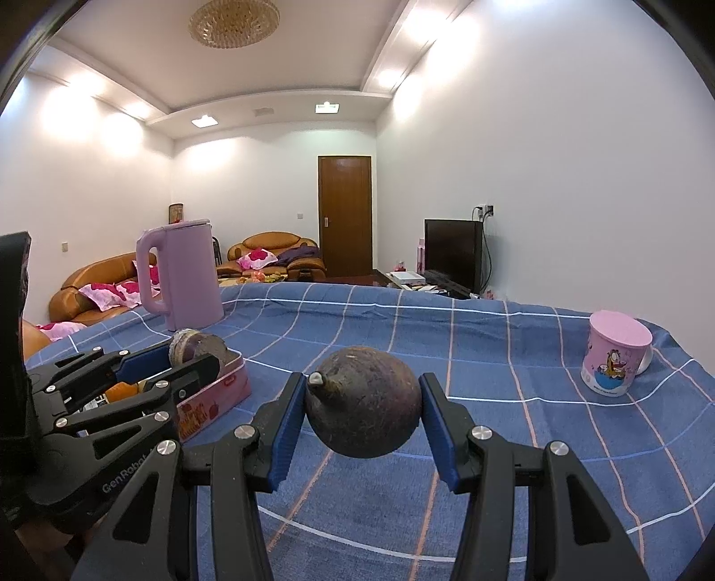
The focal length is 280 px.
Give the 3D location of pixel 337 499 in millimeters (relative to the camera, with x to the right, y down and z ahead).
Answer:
(-16, 138, 162)

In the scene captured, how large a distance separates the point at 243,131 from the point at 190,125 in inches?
37.26

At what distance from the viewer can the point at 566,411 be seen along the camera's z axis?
8.69 inches

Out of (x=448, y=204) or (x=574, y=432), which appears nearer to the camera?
(x=574, y=432)

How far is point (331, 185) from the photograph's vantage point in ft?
13.541

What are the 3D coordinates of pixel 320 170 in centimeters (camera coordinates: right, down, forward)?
(-65.1, -220.9, 402.6)

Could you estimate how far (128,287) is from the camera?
1955 millimetres

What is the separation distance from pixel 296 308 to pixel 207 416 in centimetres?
29.0

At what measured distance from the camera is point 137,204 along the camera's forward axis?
269.0 centimetres

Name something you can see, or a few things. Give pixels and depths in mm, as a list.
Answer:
- dark round fruit (363, 402): 91 mm

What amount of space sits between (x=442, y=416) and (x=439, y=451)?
12mm

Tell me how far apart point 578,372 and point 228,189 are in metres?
4.717

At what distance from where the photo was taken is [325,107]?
331.0 centimetres

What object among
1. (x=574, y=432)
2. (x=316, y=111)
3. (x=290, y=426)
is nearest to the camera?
(x=290, y=426)

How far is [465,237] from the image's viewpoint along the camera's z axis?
1.586 meters

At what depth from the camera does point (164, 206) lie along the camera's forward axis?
134.67 inches

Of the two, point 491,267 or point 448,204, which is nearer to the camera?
point 491,267

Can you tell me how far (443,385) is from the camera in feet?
0.989
